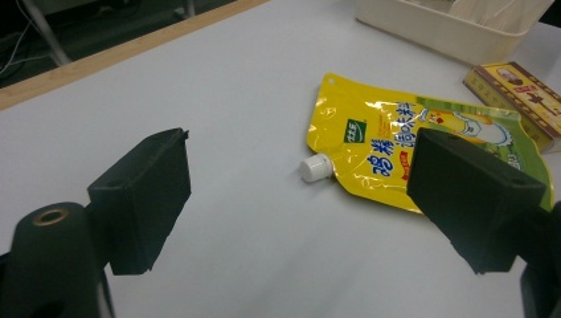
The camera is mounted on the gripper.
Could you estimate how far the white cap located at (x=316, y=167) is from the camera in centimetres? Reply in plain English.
The scene depth at the white cap located at (x=316, y=167) is 23.3 cm.
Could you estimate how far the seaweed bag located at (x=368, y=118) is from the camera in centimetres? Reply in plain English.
The scene depth at the seaweed bag located at (x=368, y=118) is 28.8 cm.
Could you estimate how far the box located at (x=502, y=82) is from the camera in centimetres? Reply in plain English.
The scene depth at the box located at (x=502, y=82) is 31.3 cm.
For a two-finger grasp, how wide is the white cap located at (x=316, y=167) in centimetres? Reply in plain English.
Measured across, the white cap located at (x=316, y=167) comes to 2.7 cm.
